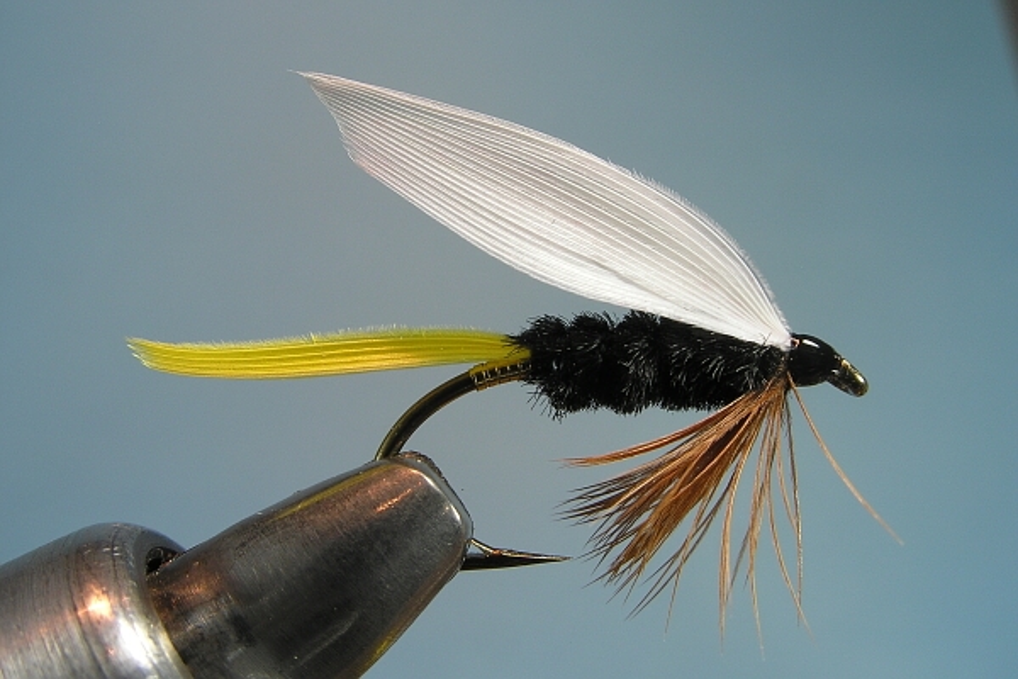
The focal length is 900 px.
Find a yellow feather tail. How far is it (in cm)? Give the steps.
Pixel: (328, 352)
Edges: (141, 359), (528, 352)
Size in the image = √((528 - 141)² + (359 - 352)²) = 387 px
Actual size ≈ 1.8 cm
Distance from the camera = focal length × actual size / size in the image = 900 × 1.8 / 387 = 4.2 cm
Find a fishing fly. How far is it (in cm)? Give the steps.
Pixel: (582, 353)
Edges: (307, 78), (878, 516)
Size in the image = √((878 - 307)² + (516 - 78)²) = 720 px
Actual size ≈ 3.3 cm
Distance from the camera = focal length × actual size / size in the image = 900 × 3.3 / 720 = 4.1 cm
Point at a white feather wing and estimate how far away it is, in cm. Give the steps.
Pixel: (555, 209)
Edges: (304, 73), (786, 325)
Size in the image = √((786 - 304)² + (325 - 73)²) = 544 px
Actual size ≈ 2.5 cm
Distance from the camera = focal length × actual size / size in the image = 900 × 2.5 / 544 = 4.1 cm
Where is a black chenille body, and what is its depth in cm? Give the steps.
Pixel: (640, 362)
Edges: (511, 338), (779, 369)
Size in the image = √((779 - 511)² + (369 - 338)²) = 270 px
Actual size ≈ 1.2 cm
Distance from the camera = focal length × actual size / size in the image = 900 × 1.2 / 270 = 4.0 cm
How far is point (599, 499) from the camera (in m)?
0.041
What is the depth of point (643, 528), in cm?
4.0
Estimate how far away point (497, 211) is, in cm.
4.1
